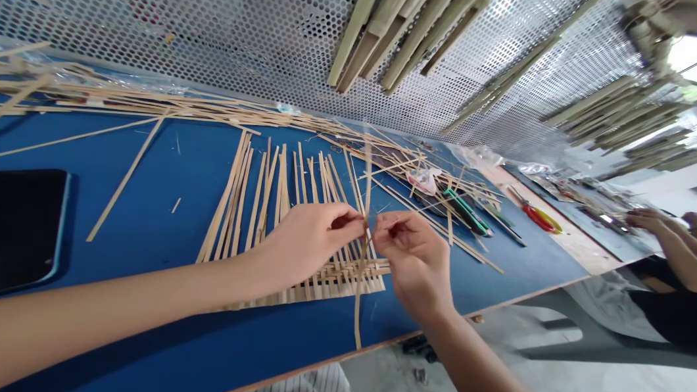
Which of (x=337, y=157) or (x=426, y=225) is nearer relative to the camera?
(x=426, y=225)

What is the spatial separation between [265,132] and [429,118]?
0.535 m

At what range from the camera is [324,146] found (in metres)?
0.446

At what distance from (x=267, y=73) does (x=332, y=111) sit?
192 mm

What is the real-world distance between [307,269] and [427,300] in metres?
0.103

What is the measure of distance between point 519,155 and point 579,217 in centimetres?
57.1

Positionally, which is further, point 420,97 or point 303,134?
point 420,97

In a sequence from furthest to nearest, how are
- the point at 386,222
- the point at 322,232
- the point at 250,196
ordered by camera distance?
the point at 250,196 → the point at 386,222 → the point at 322,232

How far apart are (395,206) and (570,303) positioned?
1.658 meters

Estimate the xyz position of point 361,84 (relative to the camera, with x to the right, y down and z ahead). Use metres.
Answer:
(0.029, -0.364, 0.492)

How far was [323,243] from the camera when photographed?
0.522ft

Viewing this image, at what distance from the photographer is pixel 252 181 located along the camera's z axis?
0.973 ft

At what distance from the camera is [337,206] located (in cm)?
18.4

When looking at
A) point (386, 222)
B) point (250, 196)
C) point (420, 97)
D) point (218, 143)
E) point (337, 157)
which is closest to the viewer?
point (386, 222)

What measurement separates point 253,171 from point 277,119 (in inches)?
8.67

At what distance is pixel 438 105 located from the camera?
0.632m

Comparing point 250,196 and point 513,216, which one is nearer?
point 250,196

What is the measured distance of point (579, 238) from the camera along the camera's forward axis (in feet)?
2.390

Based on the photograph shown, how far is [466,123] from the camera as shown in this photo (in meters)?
0.738

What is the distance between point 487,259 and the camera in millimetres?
411

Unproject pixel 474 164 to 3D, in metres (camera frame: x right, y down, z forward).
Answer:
(0.454, -0.156, 0.792)

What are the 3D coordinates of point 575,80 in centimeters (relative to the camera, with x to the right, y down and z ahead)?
(68.7, -47.3, 66.9)

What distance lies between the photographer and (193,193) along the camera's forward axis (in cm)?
24.4
